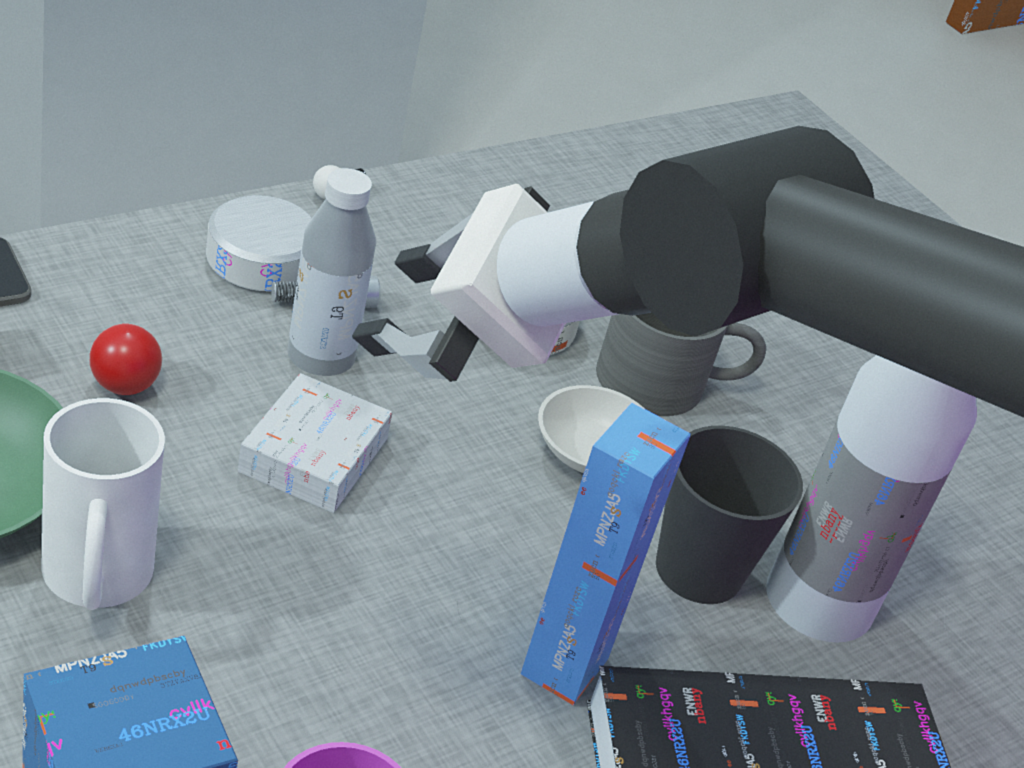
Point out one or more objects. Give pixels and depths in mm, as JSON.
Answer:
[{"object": "bottle", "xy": [868, 499], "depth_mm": 1006}, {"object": "cup", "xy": [713, 536], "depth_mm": 1038}]

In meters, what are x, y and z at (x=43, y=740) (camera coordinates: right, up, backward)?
(-0.196, -0.149, -0.684)

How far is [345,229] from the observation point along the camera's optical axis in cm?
111.2

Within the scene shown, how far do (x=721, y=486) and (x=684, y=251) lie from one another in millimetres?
525

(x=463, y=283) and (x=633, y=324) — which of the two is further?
(x=633, y=324)

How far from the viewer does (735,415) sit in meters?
1.25

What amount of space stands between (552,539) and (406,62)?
1.49m

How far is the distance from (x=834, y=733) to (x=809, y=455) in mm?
293

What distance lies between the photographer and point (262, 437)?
108.7 cm

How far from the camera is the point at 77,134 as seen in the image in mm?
2218

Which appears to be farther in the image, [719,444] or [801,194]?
[719,444]

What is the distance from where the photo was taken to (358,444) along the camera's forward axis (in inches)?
43.33

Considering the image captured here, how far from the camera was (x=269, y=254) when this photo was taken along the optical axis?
1.23 metres

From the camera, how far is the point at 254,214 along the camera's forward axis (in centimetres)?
125.9

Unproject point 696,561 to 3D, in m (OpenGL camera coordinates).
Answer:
(0.120, -0.115, -1.061)

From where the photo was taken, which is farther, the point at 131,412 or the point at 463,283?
the point at 131,412

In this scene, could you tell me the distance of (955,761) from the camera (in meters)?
1.03

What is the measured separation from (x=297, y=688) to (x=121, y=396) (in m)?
0.27
